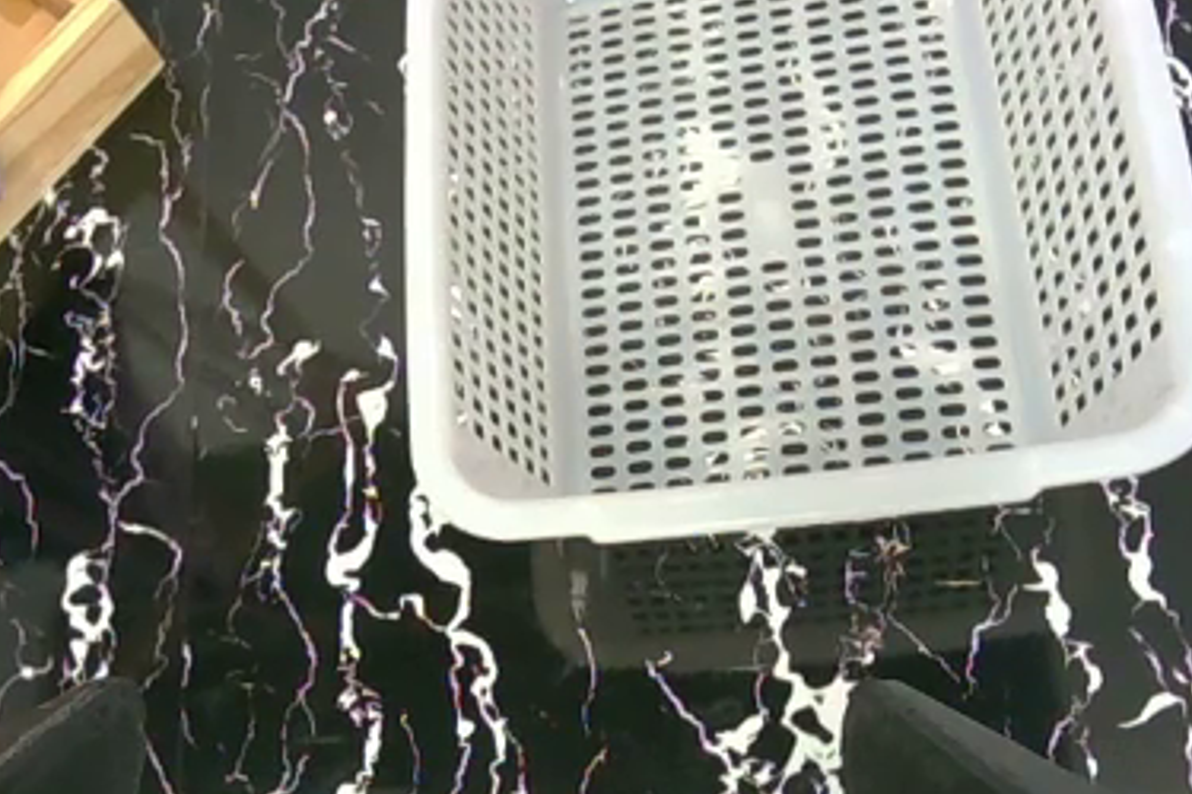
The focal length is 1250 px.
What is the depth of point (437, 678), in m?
0.52
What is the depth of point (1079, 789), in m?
0.10
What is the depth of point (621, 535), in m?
0.41
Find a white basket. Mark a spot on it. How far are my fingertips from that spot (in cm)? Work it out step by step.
Where the fingertips would meet: pixel (487, 706), depth ≈ 14.9 cm
White basket: pixel (802, 214), depth ≈ 54.2 cm
Forward = object depth - fingertip depth = 54.2 - 14.9 = 39.3 cm
Right of the fingertips ≈ 13.3 cm
Down from the fingertips ≈ -16.3 cm
Total distance = √(forward² + right² + down²) = √(39.3² + 13.3² + (-16.3)²) = 44.6 cm
